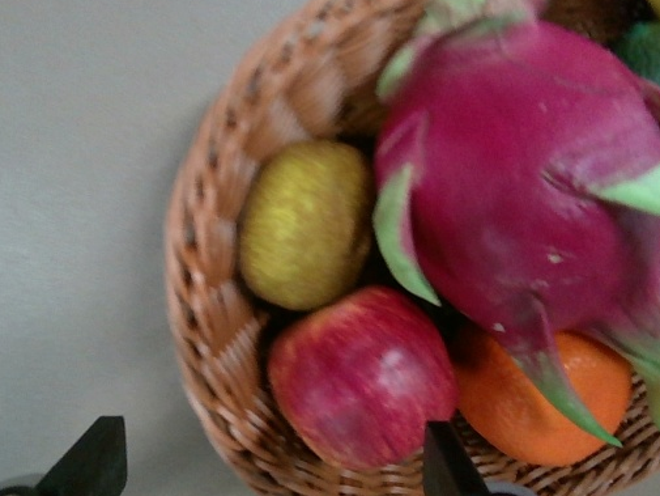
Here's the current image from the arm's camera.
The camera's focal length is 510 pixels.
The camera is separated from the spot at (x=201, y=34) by 0.231 m.
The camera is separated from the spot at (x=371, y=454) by 0.184 m.
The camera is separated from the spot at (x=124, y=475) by 0.149 m.
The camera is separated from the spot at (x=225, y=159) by 0.176 m.
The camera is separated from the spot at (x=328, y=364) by 0.183 m.
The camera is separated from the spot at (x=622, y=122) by 0.157 m.
